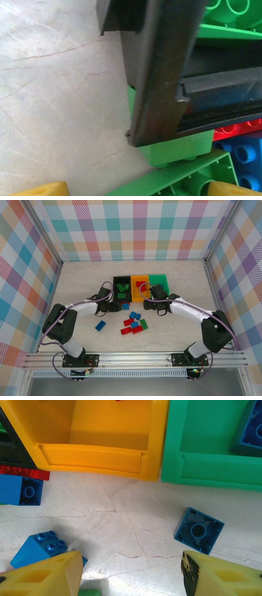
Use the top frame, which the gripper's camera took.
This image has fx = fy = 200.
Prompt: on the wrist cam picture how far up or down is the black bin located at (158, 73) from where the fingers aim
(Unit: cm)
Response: 6.2 cm up

